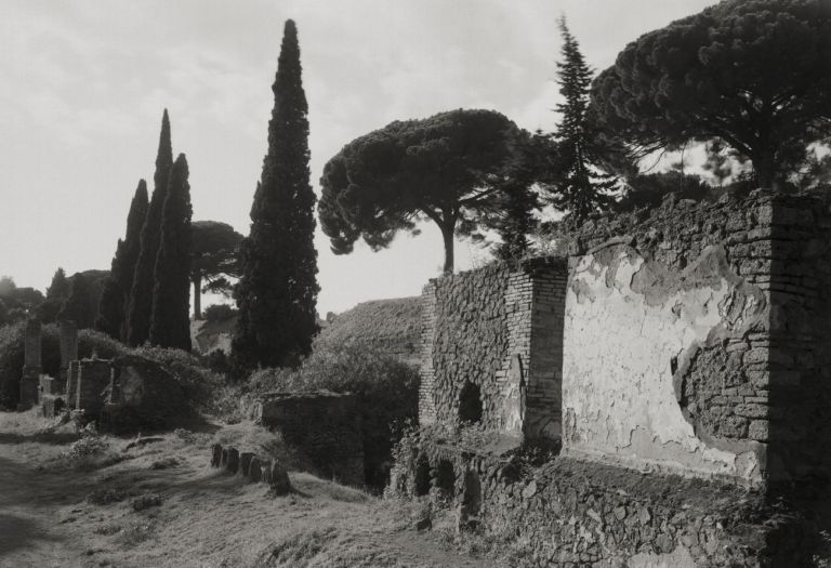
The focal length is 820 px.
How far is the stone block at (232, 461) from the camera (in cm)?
1156.2
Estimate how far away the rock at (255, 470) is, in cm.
1082.0
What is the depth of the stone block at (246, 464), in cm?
1125.8
